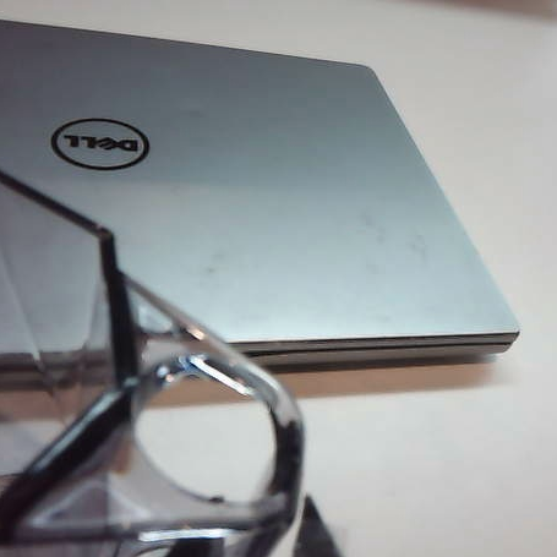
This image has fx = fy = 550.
- distance gripper fingertips→the laptop located at (x=265, y=190)?
[1] 39.1 centimetres
[2] 17.8 centimetres
[3] 86.0 centimetres
[4] 8.1 centimetres
- [2] 17.8 centimetres
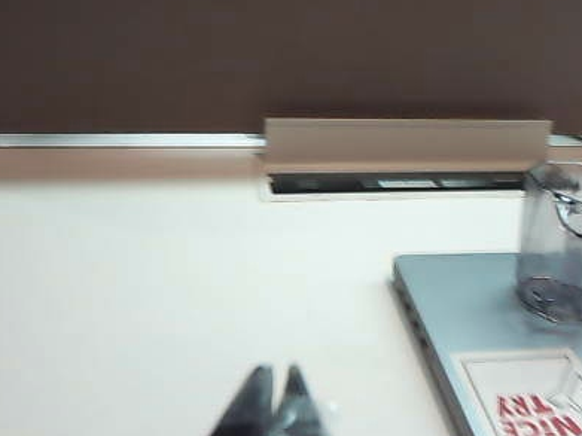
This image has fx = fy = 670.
- distance gripper fingertips→the cup located at (x=579, y=207)?
[1] 19.0 centimetres
[2] 40.8 centimetres
- [2] 40.8 centimetres
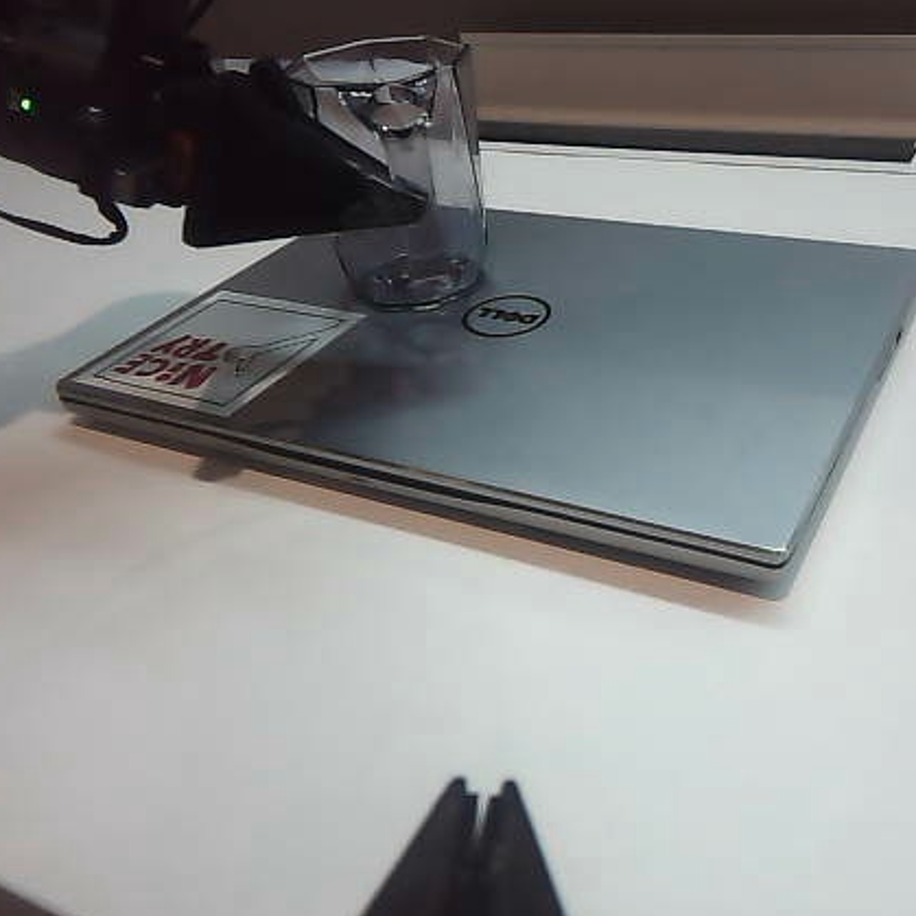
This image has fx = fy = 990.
- distance gripper fingertips→the laptop located at (x=646, y=392)?
[1] 28.7 centimetres
[2] 43.8 centimetres
- [1] 28.7 centimetres
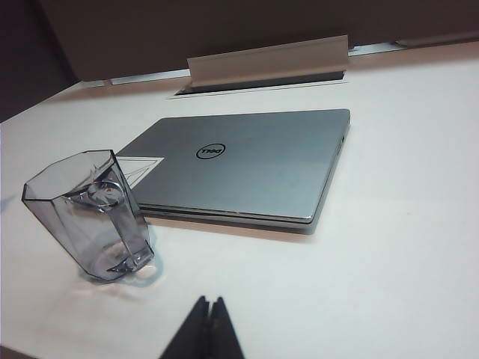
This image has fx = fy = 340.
- distance gripper fingertips→the laptop located at (x=255, y=170)?
[1] 18.6 centimetres
[2] 29.1 centimetres
[3] 45.5 centimetres
- [2] 29.1 centimetres
